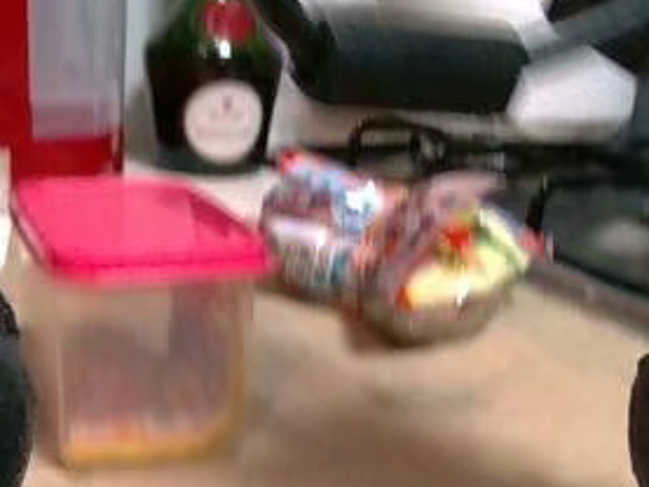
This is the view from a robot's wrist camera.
The estimated depth of the wine bottle at [202, 50] from the camera is 643 mm.
Between the spot at [518, 354] and the spot at [338, 366], the distance is 75 mm.
The wine bottle at [202, 50] lies at a distance from the container at [132, 319] of about 422 mm.
The distance from the camera to the spot at [481, 50] is 124 mm.
The spot at [160, 158] is at a depth of 673 mm.
The spot at [504, 97] sits 130 mm from the camera.
Comparing the container at [132, 319] and the spot at [525, 221], the more distant object is the spot at [525, 221].
